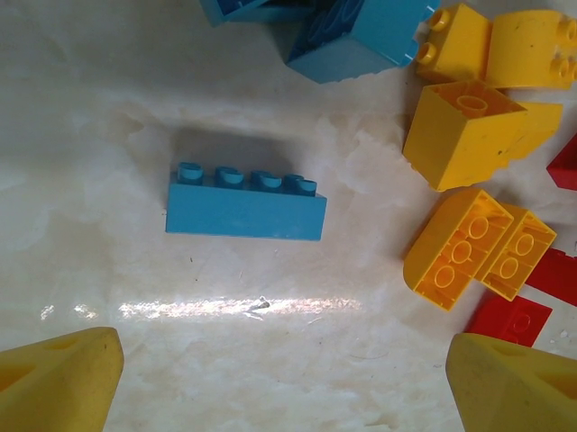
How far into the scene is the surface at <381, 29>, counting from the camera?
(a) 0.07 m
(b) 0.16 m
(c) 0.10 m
c
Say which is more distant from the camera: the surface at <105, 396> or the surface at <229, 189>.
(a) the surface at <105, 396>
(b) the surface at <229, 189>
b
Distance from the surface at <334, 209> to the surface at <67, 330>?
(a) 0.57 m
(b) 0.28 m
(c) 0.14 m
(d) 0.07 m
c
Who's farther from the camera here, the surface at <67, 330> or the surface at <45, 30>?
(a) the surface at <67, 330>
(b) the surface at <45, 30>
a
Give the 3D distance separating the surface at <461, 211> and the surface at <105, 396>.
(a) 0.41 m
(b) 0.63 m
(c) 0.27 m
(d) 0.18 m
d
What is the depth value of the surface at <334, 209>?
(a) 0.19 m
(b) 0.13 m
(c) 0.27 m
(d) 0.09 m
a
